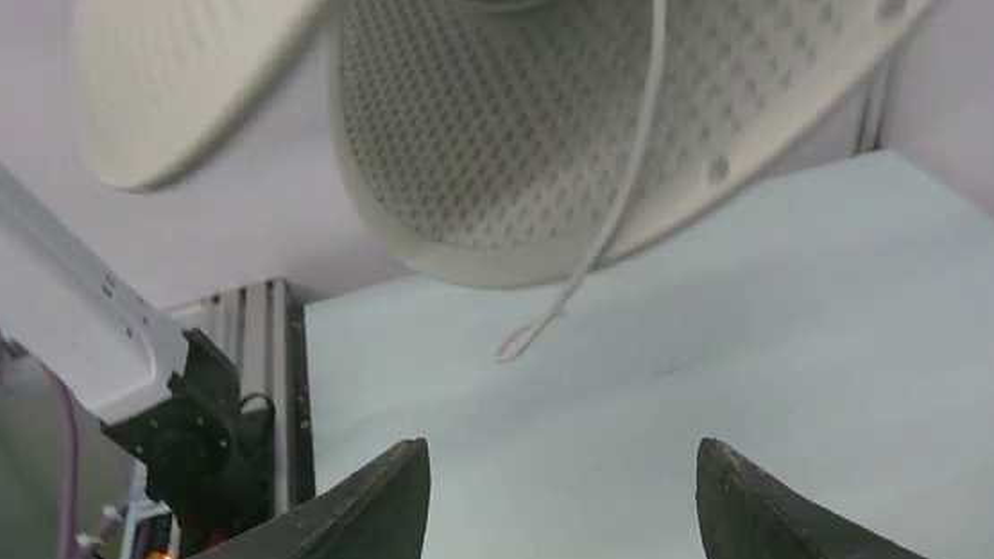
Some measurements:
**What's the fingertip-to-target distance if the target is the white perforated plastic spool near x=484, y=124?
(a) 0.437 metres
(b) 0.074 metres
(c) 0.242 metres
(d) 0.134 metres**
b

